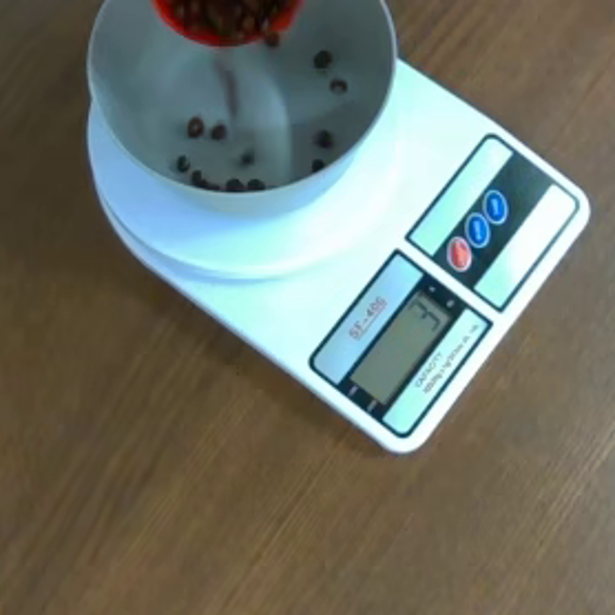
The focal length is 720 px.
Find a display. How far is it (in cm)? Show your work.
Location: (410, 335)
Edges: (367, 391), (435, 303)
Apparent size = sqrt((435 - 367)^2 + (391 - 303)^2) = 111 px
True size: about 5.1 cm
Distance from the camera = focal length * true size / apparent size = 720 * 5.1 / 111 = 33.1 cm
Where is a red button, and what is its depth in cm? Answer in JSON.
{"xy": [461, 253], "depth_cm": 32.9}
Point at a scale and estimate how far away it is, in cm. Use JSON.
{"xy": [372, 286], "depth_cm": 32.4}
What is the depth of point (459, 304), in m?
0.33
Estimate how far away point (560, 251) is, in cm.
33.3
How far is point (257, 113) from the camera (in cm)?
32.0
